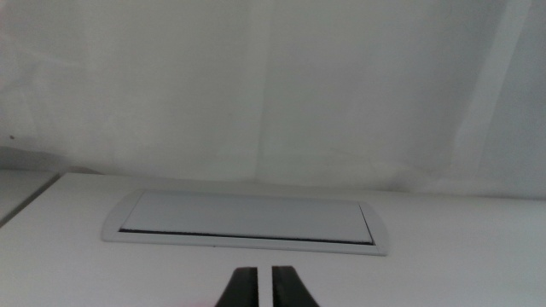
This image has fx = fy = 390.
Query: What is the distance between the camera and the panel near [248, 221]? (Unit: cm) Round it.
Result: It's roughly 48cm from the lens.
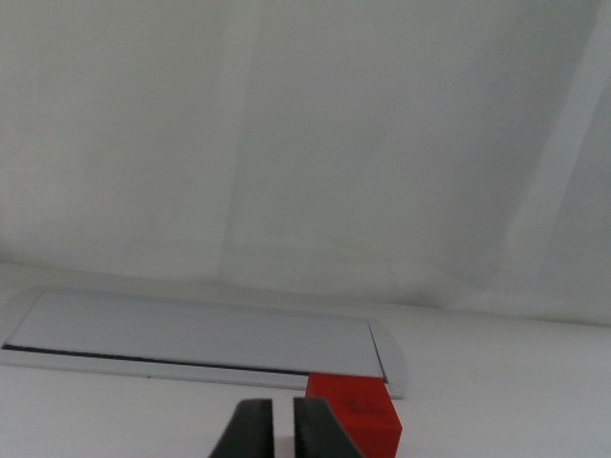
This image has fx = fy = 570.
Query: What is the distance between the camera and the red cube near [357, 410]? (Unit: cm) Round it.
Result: It's roughly 34cm from the lens.
